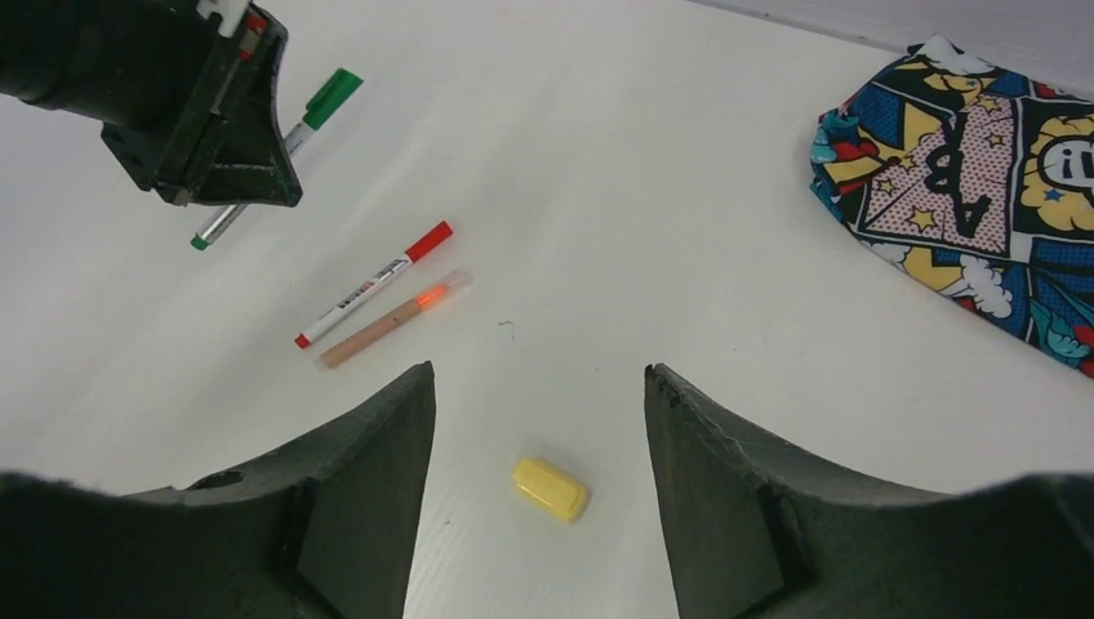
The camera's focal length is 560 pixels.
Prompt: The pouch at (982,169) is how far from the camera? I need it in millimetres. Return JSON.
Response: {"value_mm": 397}

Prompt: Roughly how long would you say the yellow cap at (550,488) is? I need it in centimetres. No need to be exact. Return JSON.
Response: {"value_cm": 5}

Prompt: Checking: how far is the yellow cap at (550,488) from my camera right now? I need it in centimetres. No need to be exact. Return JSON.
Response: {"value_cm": 33}

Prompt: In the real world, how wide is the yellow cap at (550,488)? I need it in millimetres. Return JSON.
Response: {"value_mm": 24}

